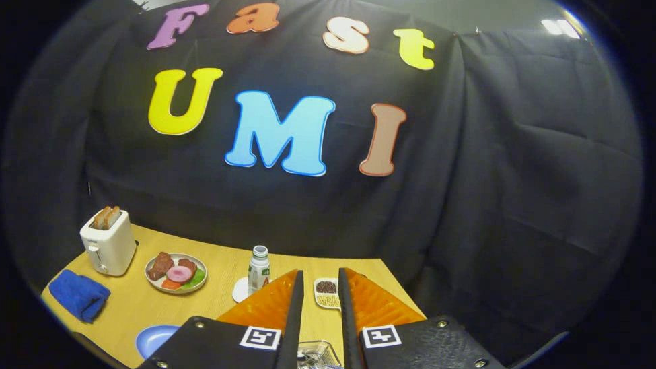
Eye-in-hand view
Is the surface at (243,285) located more distant from the camera compared to the surface at (471,267)? Yes or no?
Answer: No.
Is the surface at (173,192) located more distant from the camera compared to the surface at (230,303)? Yes or no?
Answer: Yes.
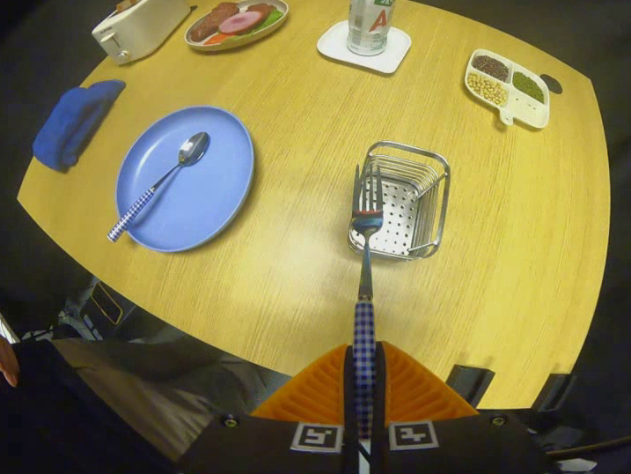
Is the surface at (218,419) located more distant from the camera compared to the surface at (388,359)? Yes or no?
Answer: No.
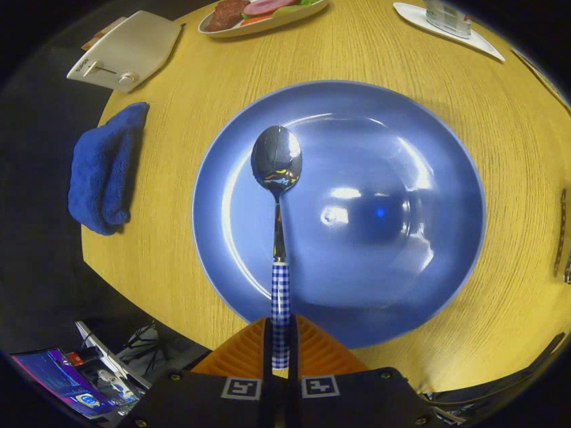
Is the surface at (294,159) located more distant from the camera compared to the surface at (136,188)? Yes or no?
Answer: No.
